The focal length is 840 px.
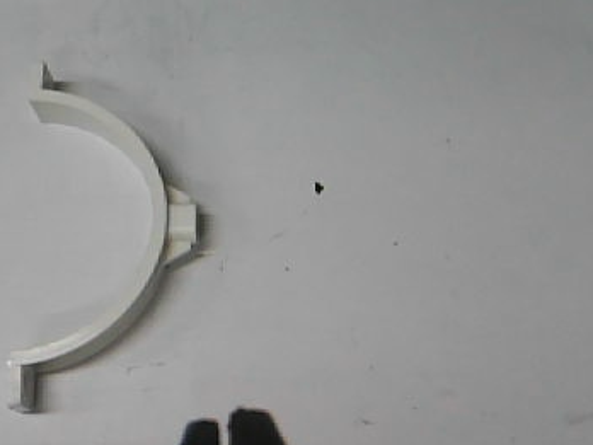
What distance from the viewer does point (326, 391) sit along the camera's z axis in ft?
1.105

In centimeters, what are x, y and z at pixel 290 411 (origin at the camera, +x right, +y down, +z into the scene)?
(-0.2, 7.5, 33.3)

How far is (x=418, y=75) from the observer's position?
1.283 ft

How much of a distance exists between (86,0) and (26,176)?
95 mm

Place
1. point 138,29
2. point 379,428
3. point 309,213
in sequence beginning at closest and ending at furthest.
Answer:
point 379,428, point 309,213, point 138,29

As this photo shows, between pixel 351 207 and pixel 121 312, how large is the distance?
11.0cm

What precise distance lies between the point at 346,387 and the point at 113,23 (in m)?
0.202

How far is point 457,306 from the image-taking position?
1.154ft

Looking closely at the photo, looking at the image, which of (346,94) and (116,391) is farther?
(346,94)

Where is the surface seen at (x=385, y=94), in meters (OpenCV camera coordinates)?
(0.040, -0.058, 0.387)

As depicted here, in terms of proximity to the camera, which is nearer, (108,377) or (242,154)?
(108,377)

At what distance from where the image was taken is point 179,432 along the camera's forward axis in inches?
12.93

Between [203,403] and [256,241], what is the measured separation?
2.86 inches

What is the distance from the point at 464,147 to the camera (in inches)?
14.91

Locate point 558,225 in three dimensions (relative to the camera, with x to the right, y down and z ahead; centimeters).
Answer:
(10.9, 0.2, 36.6)

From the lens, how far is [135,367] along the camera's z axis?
33.7 centimetres

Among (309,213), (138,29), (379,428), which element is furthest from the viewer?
(138,29)

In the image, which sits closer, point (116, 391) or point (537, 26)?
point (116, 391)

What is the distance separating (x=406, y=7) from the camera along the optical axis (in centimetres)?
40.4

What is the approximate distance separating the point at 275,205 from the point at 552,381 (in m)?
0.133

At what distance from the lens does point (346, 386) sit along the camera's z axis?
338mm

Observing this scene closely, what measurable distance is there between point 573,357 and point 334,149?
131 mm

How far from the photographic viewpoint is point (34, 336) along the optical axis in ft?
1.117
